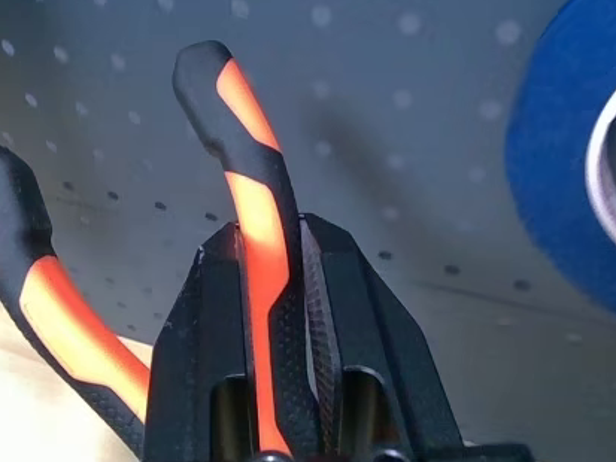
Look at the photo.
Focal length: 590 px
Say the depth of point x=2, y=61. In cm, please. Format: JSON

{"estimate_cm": 23.2}

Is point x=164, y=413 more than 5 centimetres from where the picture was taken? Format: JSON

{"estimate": true}

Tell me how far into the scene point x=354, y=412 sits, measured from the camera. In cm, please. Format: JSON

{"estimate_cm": 9.0}

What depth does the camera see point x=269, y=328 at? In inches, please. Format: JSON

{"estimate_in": 4.9}

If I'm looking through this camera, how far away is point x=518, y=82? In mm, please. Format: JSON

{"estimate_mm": 174}

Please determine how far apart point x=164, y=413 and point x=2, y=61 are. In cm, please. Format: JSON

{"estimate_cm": 21.1}

